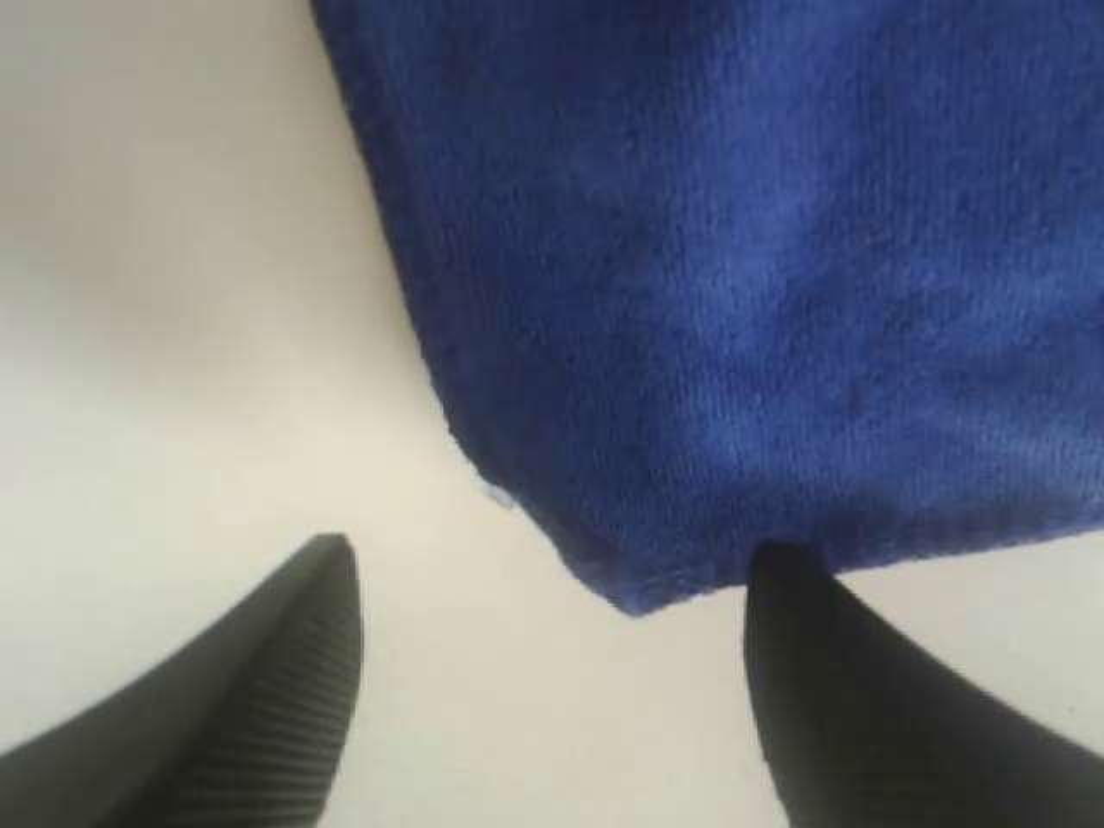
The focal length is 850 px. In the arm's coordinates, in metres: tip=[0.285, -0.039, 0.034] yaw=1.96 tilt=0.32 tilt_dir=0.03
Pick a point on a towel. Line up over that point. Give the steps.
Towel: pixel (742, 278)
Going straight down, the gripper lands at: (553, 552)
Error right in the image ≈ 0.020 m
Error up in the image ≈ 0.045 m
Image right, in the arm's axes = (cos(yaw), sin(yaw)) = (cos(1.96), sin(1.96)) = (-0.379, 0.925)
Image up, in the arm's axes = (-sin(yaw), cos(yaw)) = (-0.925, -0.379)
Move = error right · image right + error up · image up = 0.020 · (-0.379, 0.925) + 0.045 · (-0.925, -0.379) = (-0.049, 0.001) m
New position = tip + move = (0.285, -0.039) + (-0.049, 0.001) = (0.236, -0.038) m
Distance to move = √((-0.049)² + 0.001²) = 0.049 m
Already lined up (within 0.02 m)? 0.049 ≥ 0.02, so no
